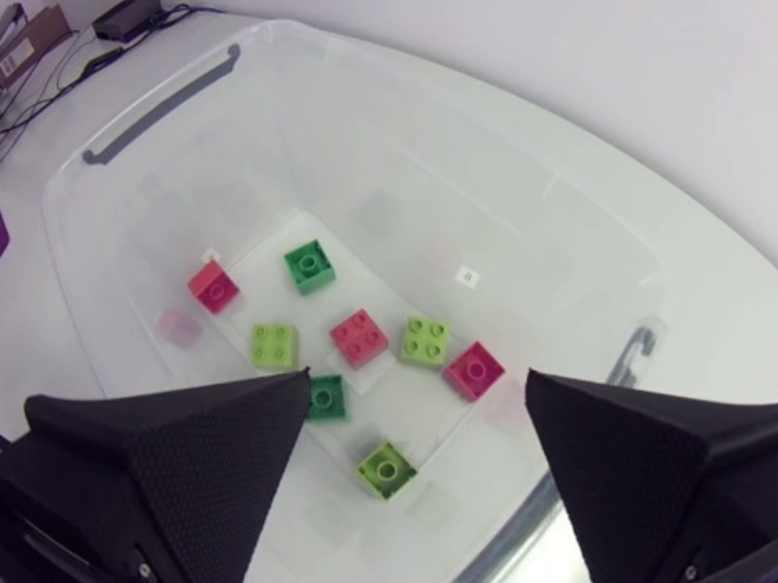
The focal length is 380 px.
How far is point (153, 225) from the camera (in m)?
0.219
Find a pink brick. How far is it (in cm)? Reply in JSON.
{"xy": [358, 335], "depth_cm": 27.1}
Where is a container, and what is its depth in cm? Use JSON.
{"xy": [295, 144], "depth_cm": 26.5}
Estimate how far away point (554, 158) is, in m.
0.384
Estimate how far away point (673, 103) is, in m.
0.331
